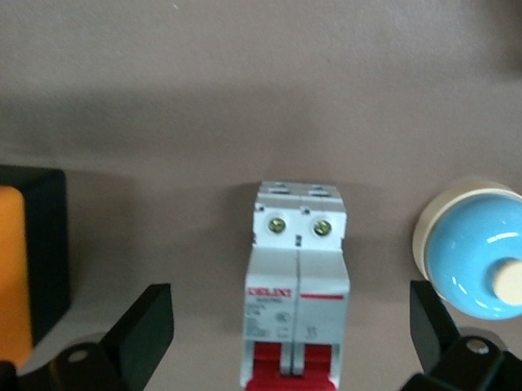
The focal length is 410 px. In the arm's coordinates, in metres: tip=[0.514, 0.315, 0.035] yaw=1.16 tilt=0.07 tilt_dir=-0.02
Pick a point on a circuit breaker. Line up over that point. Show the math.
Circuit breaker: at (298, 277)
Spot straight below the gripper: (291, 289)
Offset right in the image ≈ 0.003 m
Offset up in the image ≈ 0.016 m
Image right, in the arm's axes = (cos(yaw), sin(yaw)) = (cos(1.16), sin(1.16)) = (0.399, 0.917)
Image up, in the arm's axes = (-sin(yaw), cos(yaw)) = (-0.917, 0.399)
Move = offset right * image right + offset up * image up = 0.003 * (0.399, 0.917) + 0.016 * (-0.917, 0.399) = (-0.013, 0.009) m
Goal = tip + move = (0.514, 0.315) + (-0.013, 0.009) = (0.501, 0.324) m
Length of the move = sqrt((-0.013)^2 + 0.009^2) = 0.016 m
Lined up to begin with (within 0.02 m)? 0.016 < 0.02, so yes
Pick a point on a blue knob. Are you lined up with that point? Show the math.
Blue knob: at (490, 250)
Spot straight below the gripper: (291, 289)
Offset right in the image ≈ 0.083 m
Offset up in the image ≈ 0.012 m
Image right, in the arm's axes = (cos(yaw), sin(yaw)) = (cos(1.16), sin(1.16)) = (0.399, 0.917)
Image up, in the arm's axes = (-sin(yaw), cos(yaw)) = (-0.917, 0.399)
Move = offset right * image right + offset up * image up = 0.083 * (0.399, 0.917) + 0.012 * (-0.917, 0.399) = (0.022, 0.081) m
Goal = tip + move = (0.514, 0.315) + (0.022, 0.081) = (0.536, 0.396) m
Length of the move = sqrt(0.022^2 + 0.081^2) = 0.084 m
Lined up (within 0.02 m)? 0.084 >= 0.02, so no
